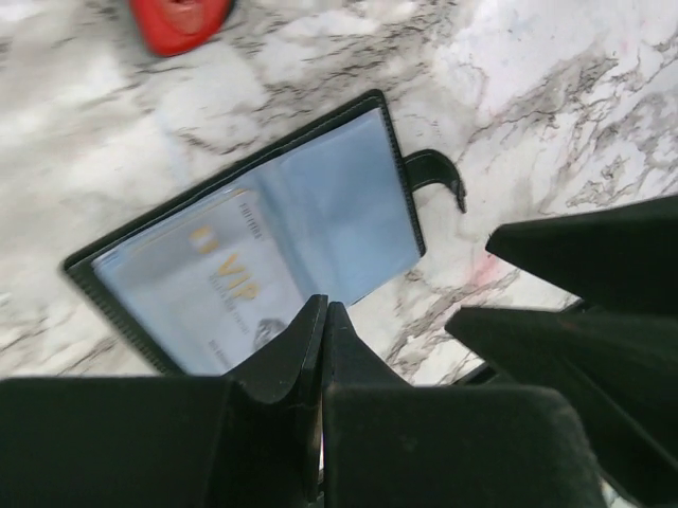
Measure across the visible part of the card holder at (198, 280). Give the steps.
True size ≈ 17.9 cm
Edges: (118, 329), (440, 153)
Size in the image = √((440 − 118)² + (329 − 153)²) = 367 px
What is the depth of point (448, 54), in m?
0.211
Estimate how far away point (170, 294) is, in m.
0.178
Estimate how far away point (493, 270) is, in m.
0.304
